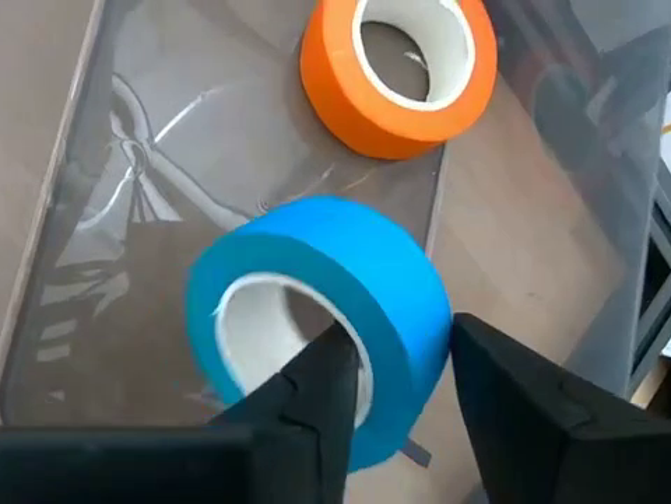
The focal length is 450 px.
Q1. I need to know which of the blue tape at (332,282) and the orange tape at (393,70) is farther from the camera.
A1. The orange tape, I'd say.

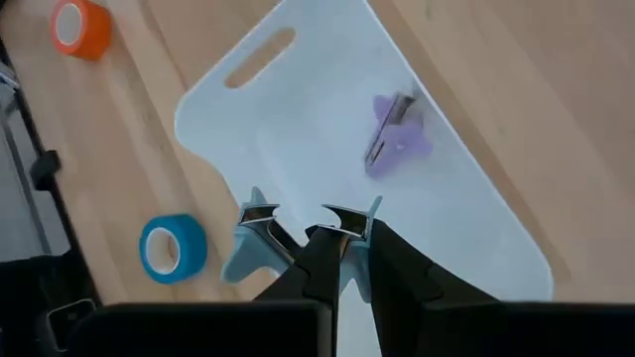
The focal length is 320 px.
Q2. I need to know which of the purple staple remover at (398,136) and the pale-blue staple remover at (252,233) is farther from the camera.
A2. The purple staple remover, I'd say.

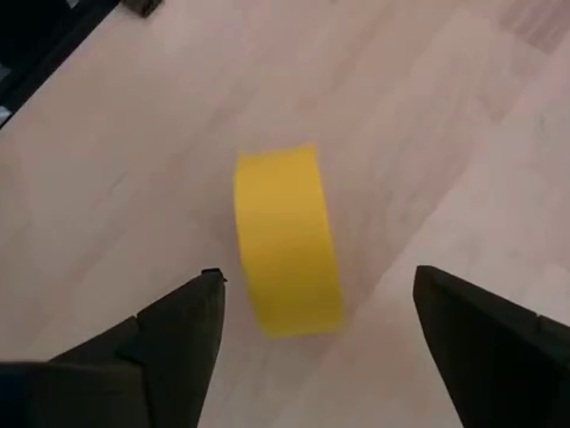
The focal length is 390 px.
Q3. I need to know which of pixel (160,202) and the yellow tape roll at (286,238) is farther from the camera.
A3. Pixel (160,202), I'd say.

